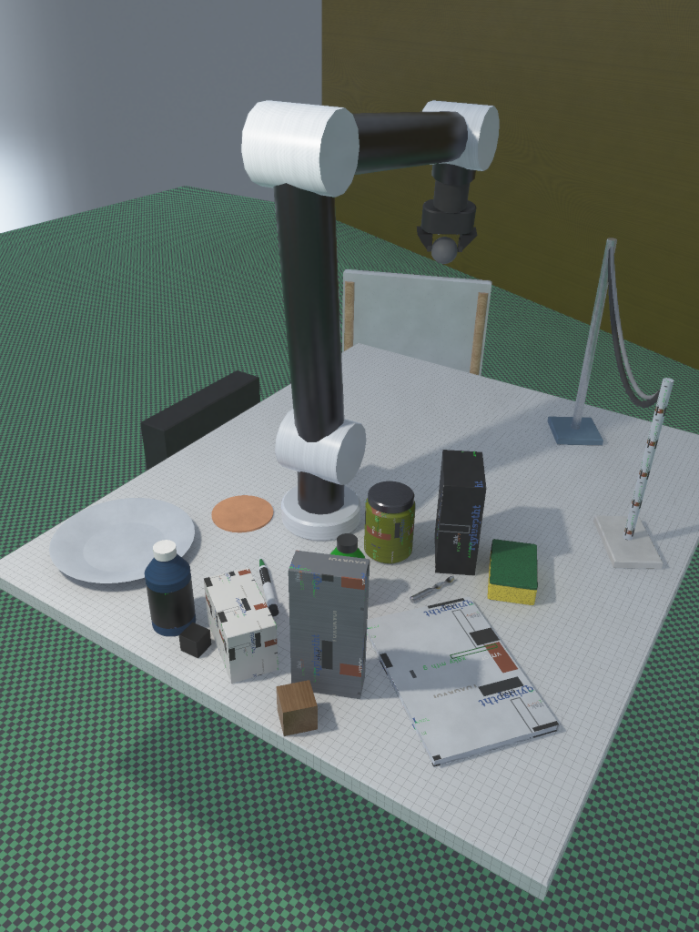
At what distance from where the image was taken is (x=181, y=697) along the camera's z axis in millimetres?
1990

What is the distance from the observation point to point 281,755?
6.060 ft

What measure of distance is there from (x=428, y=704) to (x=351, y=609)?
171 mm

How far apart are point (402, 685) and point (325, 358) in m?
0.46

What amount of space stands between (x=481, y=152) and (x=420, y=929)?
1437 millimetres

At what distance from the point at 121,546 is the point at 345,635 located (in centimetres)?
47.7

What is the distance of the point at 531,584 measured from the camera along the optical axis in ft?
3.75

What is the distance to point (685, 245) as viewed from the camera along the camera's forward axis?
3624mm

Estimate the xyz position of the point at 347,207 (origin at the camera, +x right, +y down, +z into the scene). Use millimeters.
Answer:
(-17, -1905, 5790)

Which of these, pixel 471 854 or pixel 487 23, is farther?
pixel 487 23

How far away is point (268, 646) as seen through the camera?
1.01 meters

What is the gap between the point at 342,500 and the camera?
1298 millimetres

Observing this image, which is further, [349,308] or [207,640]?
[349,308]

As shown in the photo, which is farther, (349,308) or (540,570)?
(349,308)

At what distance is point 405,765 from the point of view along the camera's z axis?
917 mm

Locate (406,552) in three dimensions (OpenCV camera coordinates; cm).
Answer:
(8.9, 13.5, 122.8)

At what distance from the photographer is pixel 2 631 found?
2178 mm

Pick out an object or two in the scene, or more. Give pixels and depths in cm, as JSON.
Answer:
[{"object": "box", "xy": [241, 624], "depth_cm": 99.5}, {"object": "coaster", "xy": [242, 513], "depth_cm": 133.4}]
